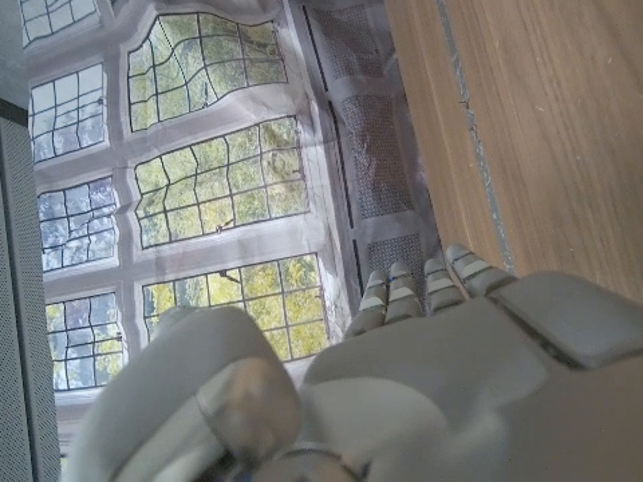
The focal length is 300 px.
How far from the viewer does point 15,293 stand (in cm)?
120.5

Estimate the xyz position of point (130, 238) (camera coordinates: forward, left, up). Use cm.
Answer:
(62.1, 36.6, 0.2)

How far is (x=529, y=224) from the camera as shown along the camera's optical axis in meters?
0.21

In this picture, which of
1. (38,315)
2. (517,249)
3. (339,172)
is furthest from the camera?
(38,315)

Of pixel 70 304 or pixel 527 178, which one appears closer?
pixel 527 178

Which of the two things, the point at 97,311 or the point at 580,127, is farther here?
the point at 97,311

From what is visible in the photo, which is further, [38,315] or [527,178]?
[38,315]

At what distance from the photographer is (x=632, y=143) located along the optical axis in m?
0.12

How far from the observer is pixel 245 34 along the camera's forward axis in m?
0.59

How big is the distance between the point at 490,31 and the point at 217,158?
474mm

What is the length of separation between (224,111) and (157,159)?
6.47 inches

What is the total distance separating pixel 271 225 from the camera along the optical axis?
529mm

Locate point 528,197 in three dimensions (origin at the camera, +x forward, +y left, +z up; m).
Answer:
(0.206, -0.153, 0.030)

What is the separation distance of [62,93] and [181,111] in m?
0.32

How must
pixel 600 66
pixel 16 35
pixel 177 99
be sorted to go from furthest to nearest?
pixel 16 35
pixel 177 99
pixel 600 66

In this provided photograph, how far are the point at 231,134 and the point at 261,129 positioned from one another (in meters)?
0.06

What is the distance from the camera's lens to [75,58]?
0.71 meters

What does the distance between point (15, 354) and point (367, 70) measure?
1462 mm

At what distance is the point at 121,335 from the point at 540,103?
2.354ft

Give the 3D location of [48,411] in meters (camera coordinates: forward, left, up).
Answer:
(1.194, 0.996, -0.581)

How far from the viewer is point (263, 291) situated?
20.91 inches

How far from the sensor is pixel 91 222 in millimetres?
664

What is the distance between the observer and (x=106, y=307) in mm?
623
